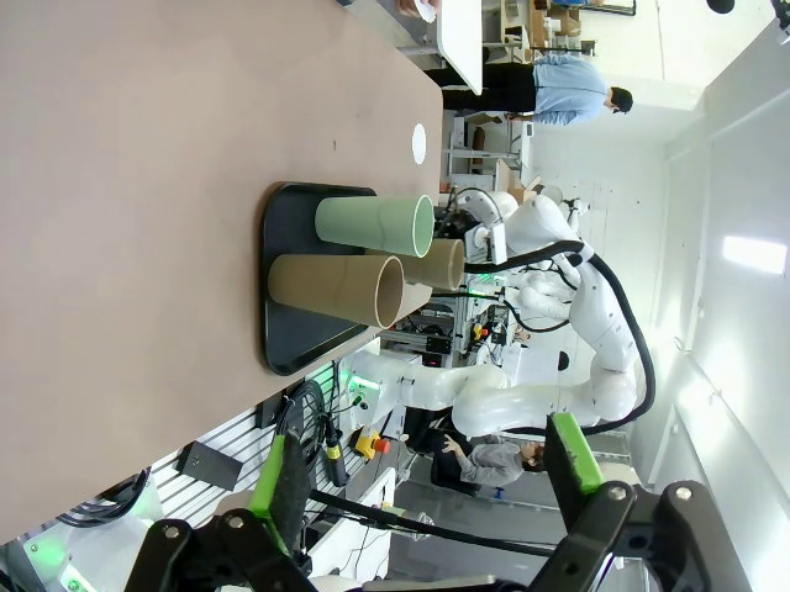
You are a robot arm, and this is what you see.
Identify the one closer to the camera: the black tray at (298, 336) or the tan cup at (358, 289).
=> The tan cup
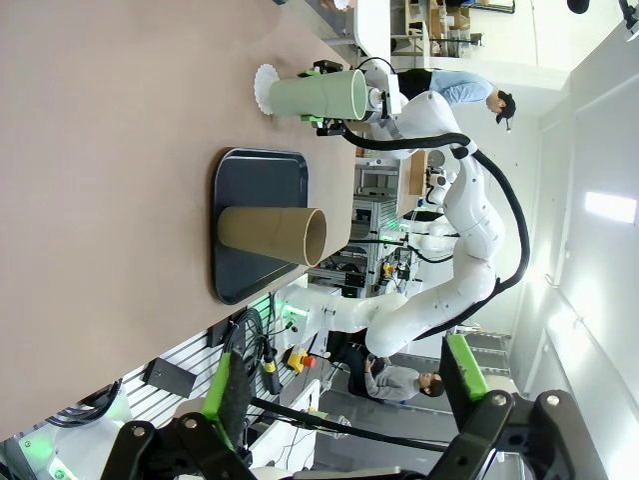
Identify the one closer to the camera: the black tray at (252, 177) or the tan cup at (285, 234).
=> The tan cup
